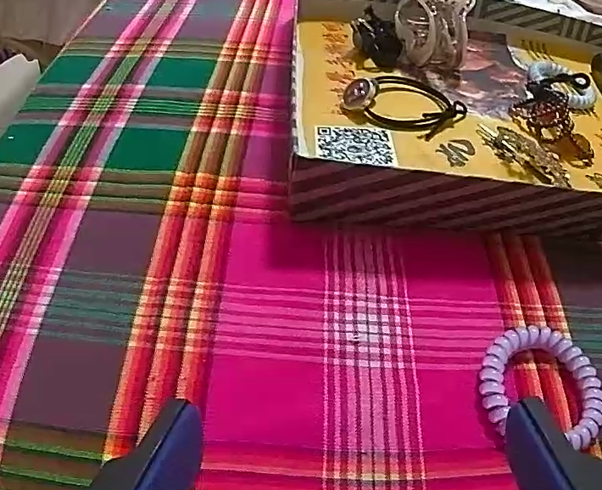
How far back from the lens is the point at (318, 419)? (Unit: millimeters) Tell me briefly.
Seen from the camera, the point at (318, 419) lies at a depth of 162 mm.
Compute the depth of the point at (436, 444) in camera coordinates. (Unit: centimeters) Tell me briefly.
The point at (436, 444) has a depth from the camera of 15.8 cm.
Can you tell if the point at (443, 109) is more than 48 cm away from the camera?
Nope
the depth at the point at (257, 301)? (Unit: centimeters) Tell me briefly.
The point at (257, 301) lies at roughly 19.3 cm from the camera.
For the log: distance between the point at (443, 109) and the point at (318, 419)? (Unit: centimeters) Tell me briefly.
The 3D distance between the point at (443, 109) and the point at (318, 419) comes to 19.8 cm.
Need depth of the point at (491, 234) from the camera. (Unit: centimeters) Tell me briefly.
The range from the camera to the point at (491, 234) is 22.7 cm.
